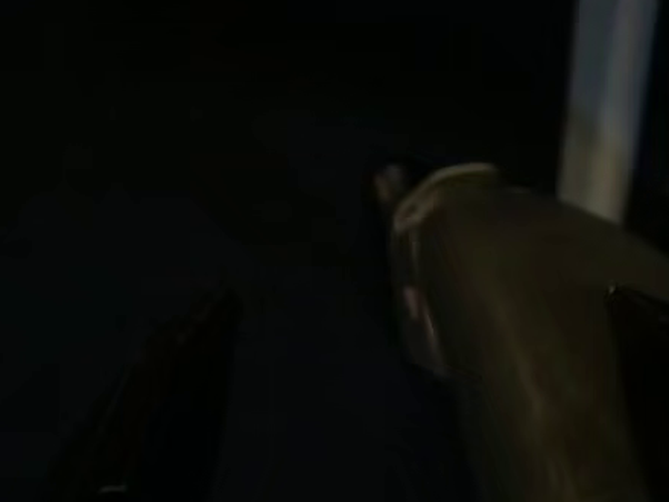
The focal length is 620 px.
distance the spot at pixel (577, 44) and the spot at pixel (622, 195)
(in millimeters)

152 millimeters

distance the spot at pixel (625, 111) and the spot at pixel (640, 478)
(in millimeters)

560 millimeters

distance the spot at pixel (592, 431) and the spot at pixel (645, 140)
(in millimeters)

558 millimeters

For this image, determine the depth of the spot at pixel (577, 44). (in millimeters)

569 millimeters

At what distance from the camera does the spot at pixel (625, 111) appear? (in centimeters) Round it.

57 centimeters

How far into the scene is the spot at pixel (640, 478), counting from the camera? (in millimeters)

94 millimeters

